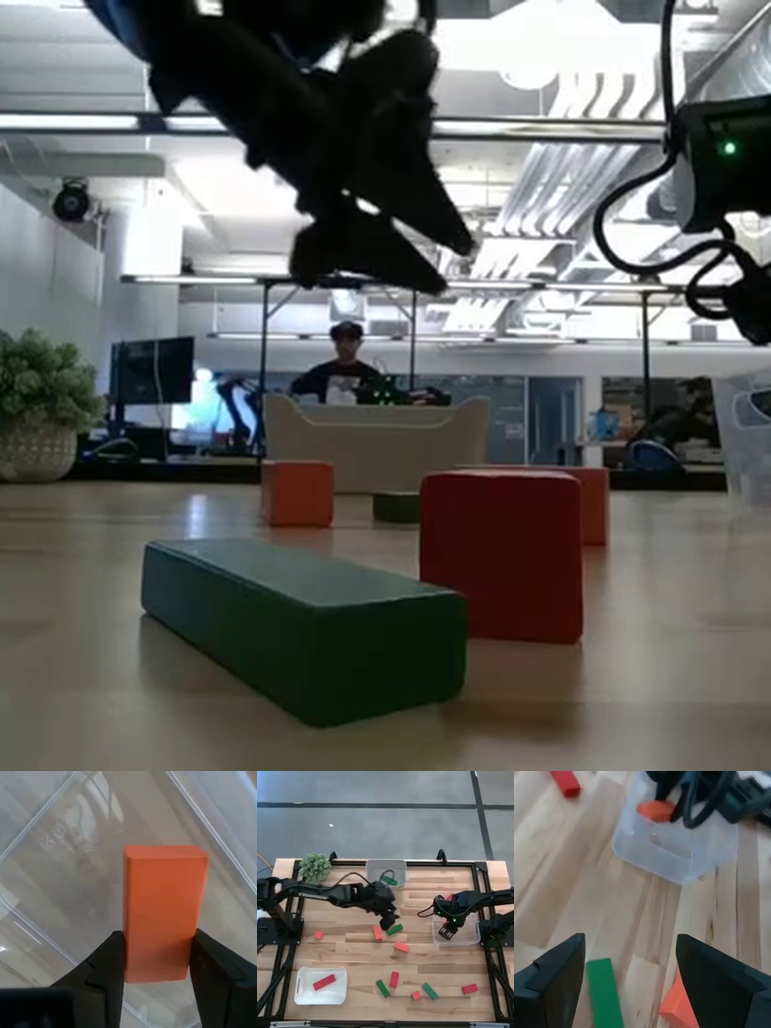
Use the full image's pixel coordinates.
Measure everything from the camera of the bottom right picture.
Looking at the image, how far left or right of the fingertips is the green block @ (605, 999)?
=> 0.018 metres left.
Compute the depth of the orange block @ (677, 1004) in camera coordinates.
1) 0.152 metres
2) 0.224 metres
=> 2
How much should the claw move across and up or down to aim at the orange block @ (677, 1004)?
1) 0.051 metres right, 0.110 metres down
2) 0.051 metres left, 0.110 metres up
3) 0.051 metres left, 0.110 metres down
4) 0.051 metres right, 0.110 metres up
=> 1
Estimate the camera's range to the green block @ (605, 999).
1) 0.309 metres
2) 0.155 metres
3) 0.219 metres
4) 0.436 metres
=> 3
